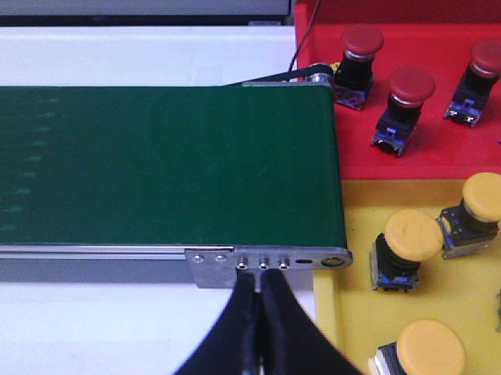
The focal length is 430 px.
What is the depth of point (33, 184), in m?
0.320
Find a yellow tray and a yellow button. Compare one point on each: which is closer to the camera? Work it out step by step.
Yellow tray: pixel (361, 319), depth ≈ 33.0 cm
Yellow button: pixel (492, 198), depth ≈ 29.8 cm
Depths: 29.8 < 33.0
Answer: yellow button
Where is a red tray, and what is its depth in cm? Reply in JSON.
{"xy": [444, 149], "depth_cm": 41.2}
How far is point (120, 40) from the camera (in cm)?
50.9
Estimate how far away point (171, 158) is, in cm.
33.1
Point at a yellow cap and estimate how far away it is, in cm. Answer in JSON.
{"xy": [431, 356], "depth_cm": 24.5}
